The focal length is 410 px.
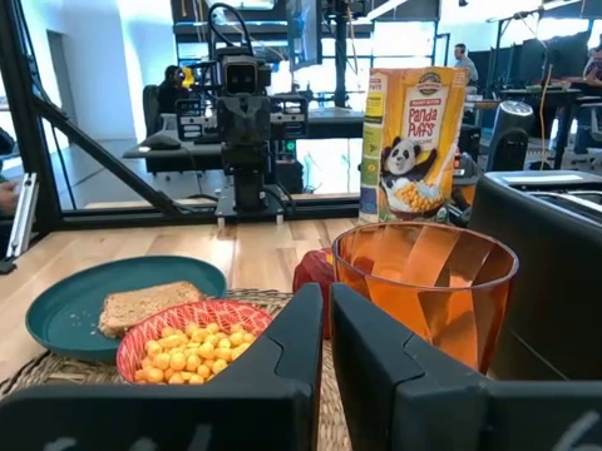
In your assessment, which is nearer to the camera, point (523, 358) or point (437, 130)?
point (523, 358)

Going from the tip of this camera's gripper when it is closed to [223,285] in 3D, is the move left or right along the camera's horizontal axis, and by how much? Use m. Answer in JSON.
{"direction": "left", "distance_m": 0.095}

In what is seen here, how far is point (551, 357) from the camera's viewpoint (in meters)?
0.268

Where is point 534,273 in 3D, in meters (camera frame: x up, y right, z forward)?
(-0.034, 0.167, 0.290)

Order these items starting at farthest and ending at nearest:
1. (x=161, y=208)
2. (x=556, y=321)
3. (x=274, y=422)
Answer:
(x=161, y=208), (x=556, y=321), (x=274, y=422)

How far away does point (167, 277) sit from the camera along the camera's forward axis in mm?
490

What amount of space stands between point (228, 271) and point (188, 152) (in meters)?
0.698

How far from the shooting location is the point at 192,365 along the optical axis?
285mm

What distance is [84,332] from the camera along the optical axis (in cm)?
40.2

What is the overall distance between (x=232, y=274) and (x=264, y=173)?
0.881 ft

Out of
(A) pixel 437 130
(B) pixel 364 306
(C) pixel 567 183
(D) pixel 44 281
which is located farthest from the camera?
(A) pixel 437 130

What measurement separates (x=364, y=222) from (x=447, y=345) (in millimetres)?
505

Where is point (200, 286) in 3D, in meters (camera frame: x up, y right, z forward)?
(-0.072, -0.119, 0.474)

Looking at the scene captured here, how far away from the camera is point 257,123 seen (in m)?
0.580

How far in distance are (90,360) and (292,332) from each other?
34.5cm

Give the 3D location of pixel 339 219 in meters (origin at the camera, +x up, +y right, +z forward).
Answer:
(0.010, 0.071, 0.763)

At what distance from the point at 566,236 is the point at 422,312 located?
15.6cm

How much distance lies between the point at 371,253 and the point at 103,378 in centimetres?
26.3

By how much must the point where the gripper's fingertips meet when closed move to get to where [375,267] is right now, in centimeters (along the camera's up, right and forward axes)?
(-0.6, 3.7, 13.7)

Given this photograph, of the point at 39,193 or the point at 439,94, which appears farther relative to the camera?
the point at 39,193

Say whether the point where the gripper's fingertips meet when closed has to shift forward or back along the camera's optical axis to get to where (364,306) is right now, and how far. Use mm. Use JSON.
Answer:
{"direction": "back", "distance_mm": 22}

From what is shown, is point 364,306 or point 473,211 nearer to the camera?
point 364,306

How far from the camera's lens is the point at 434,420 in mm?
46

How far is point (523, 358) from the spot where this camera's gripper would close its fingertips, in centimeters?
25.1

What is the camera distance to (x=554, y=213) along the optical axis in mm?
284

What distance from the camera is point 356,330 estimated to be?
0.076m

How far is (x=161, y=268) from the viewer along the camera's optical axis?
1.638ft
